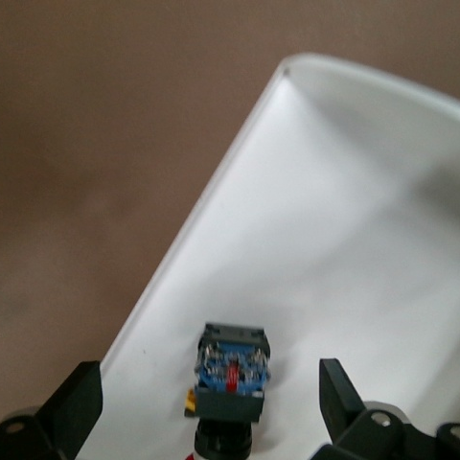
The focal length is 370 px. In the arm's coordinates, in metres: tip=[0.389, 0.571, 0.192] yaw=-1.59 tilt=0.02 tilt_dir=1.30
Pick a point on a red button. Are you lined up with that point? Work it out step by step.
Red button: at (230, 373)
Where the gripper would land: (219, 310)
Offset right in the image ~ 0.007 m
Offset up in the image ~ -0.034 m
Image right, in the arm's axes = (cos(yaw), sin(yaw)) = (cos(-1.59), sin(-1.59)) = (-0.019, -1.000)
Image up, in the arm's axes = (-sin(yaw), cos(yaw)) = (1.000, -0.019)
Move = offset right * image right + offset up * image up = 0.007 * (-0.019, -1.000) + (-0.034) * (1.000, -0.019) = (-0.034, -0.006) m
New position = tip + move = (0.389, 0.571) + (-0.034, -0.006) = (0.355, 0.565) m
Distance to move = sqrt((-0.034)**2 + (-0.006)**2) = 0.035 m
Lined up (within 0.02 m)? 0.035 >= 0.02, so no
